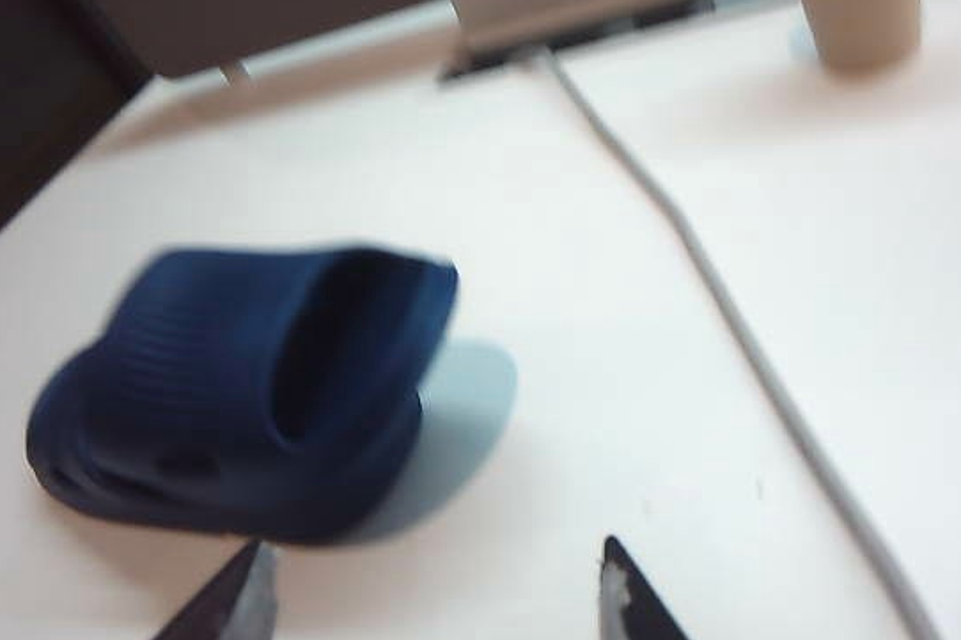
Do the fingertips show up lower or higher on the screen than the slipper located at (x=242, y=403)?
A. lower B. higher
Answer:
A
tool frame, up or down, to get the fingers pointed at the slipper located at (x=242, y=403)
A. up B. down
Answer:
B
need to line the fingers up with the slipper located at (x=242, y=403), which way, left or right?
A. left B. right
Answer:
A
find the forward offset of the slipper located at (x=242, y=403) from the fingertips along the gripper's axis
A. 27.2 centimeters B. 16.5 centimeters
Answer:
B
